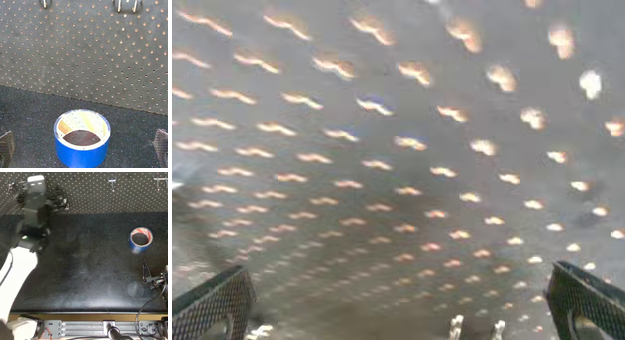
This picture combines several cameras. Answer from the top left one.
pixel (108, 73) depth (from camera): 35 cm
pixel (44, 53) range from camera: 37 cm
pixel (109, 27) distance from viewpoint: 31 cm
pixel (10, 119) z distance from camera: 33 cm
